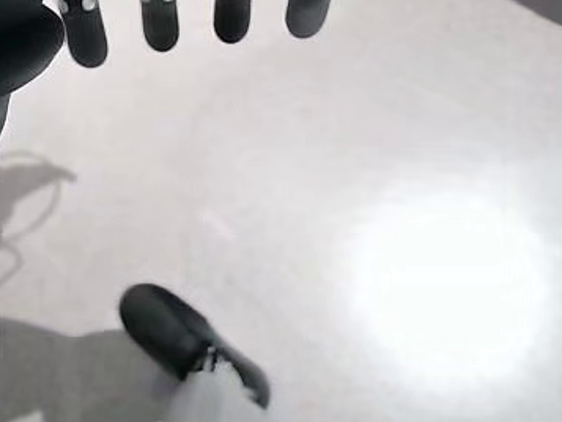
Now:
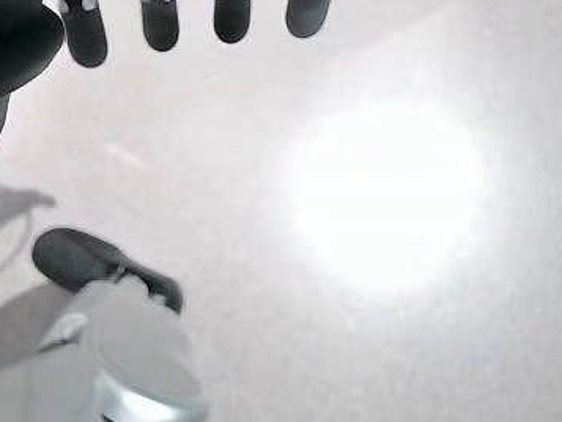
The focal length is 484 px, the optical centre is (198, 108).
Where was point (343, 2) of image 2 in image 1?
[505, 107]
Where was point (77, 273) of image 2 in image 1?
[161, 336]
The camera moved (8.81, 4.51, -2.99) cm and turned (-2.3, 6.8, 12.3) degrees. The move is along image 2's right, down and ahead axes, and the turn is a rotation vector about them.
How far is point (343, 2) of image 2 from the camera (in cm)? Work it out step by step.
Match in image 1: (505, 107)
Lens distortion: small
Without the rotation = (505, 107) rotated by (2.3, -6.8, -12.3) degrees = (422, 33)
Shift in x = 422 - 343 = 79 px
Pixels from centre = 422 - 198 = 224 px
Depth = (focal length * move right - pixels from centre * move ahead) / shift = (484 * 8.81 - 224 * (-2.99)) / 79 = (4264.04 - (-669.76)) / 79 = 4933.8 / 79 = 62.5 cm
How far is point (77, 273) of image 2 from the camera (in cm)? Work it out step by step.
Match in image 1: (161, 336)
Lens distortion: small
Without the rotation = (161, 336) rotated by (2.3, -6.8, -12.3) degrees = (151, 324)
Shift in x = 151 - 77 = 74 px
Pixels from centre = 151 - 198 = -47 px
Depth = (focal length * move right - pixels from centre * move ahead) / shift = (484 * 8.81 - (-47) * (-2.99)) / 74 = (4264.04 - 140.53) / 74 = 4123.51 / 74 = 55.7 cm
